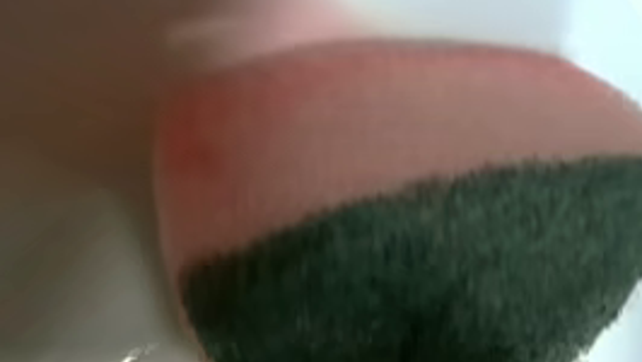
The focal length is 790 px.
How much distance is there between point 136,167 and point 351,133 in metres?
0.024

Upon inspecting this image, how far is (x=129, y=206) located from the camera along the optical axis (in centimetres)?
9.2

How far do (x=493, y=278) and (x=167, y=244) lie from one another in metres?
0.037

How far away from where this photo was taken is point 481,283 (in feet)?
0.268

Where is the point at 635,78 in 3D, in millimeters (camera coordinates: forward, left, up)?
(105, -45, 15)

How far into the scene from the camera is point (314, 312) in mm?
85

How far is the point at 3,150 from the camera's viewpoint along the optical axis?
0.087m

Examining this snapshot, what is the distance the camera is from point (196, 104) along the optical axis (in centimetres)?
9.0

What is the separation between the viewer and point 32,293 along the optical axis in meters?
0.093

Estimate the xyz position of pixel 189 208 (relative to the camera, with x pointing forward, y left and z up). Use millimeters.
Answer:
(90, 14, -3)

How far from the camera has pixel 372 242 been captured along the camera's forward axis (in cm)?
8.4

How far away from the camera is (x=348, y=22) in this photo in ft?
0.301

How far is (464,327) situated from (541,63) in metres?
0.038

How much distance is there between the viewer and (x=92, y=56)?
0.281 feet

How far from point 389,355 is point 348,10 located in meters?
0.039

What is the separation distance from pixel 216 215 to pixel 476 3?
0.040 meters

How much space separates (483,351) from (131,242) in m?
0.041

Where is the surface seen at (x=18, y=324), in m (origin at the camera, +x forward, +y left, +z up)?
(0.094, 0.033, -0.016)
